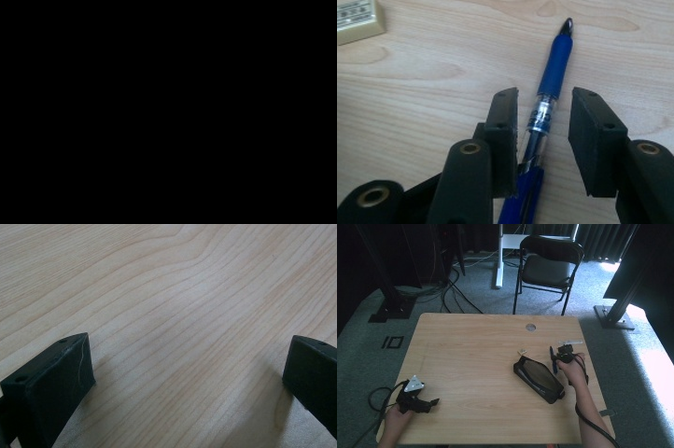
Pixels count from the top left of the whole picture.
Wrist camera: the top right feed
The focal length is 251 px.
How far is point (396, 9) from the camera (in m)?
0.17
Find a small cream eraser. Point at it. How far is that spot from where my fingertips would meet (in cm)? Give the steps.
Where the fingertips would meet: at (539, 113), depth: about 11.2 cm
Small cream eraser: at (352, 20), depth: about 15.2 cm
Forward = object depth - fingertip depth = 15.2 - 11.2 = 4.0 cm
Right of the fingertips: about -11.1 cm
Down from the fingertips: about -5.5 cm
Distance = sqrt(forward^2 + right^2 + down^2) = sqrt(4.0^2 + (-11.1)^2 + (-5.5)^2) = 13.0 cm
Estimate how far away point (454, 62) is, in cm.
15.1
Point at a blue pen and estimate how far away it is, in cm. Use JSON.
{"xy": [555, 69], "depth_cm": 13.6}
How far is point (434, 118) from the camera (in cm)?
13.7
